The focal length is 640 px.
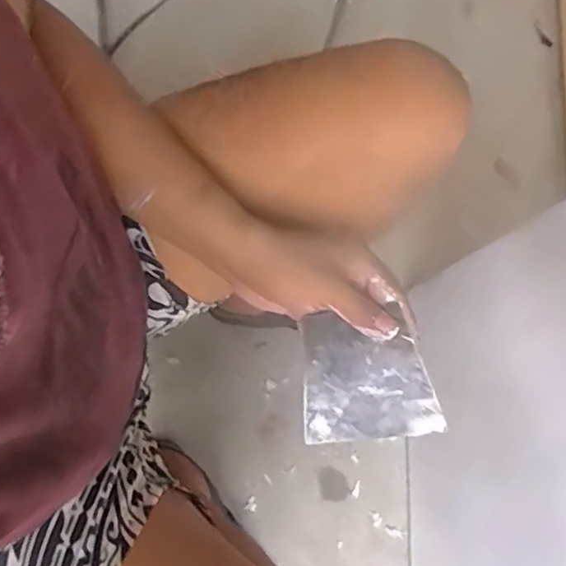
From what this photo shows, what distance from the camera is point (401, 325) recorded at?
46.1 cm

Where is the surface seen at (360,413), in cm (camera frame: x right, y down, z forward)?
(5.9, 9.9, 48.1)

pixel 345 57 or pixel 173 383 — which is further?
pixel 173 383

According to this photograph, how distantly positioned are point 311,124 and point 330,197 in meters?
0.056

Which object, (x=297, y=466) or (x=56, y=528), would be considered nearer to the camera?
(x=56, y=528)

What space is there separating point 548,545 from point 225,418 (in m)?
0.466

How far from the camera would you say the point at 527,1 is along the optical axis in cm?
112.7

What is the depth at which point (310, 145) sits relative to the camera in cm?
49.4

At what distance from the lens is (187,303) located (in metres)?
0.573

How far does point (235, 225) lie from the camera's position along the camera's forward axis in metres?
0.446

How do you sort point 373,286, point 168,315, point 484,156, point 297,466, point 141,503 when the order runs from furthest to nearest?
point 484,156
point 297,466
point 168,315
point 141,503
point 373,286

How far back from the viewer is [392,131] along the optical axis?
0.478m

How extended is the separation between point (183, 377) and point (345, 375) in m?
0.491

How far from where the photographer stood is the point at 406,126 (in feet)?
1.555

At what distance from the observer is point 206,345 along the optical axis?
0.936m

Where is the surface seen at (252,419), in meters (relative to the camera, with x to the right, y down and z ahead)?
(-0.045, 0.198, 0.910)

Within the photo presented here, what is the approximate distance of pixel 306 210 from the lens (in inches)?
20.07

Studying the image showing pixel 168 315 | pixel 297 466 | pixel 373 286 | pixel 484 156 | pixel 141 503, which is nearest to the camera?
pixel 373 286

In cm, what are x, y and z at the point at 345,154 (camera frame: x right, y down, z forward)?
(4.7, -9.6, 49.1)

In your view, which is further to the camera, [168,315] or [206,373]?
[206,373]

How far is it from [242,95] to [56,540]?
1.214ft

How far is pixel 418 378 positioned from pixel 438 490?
1.267 ft

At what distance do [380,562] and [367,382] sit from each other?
19.43 inches
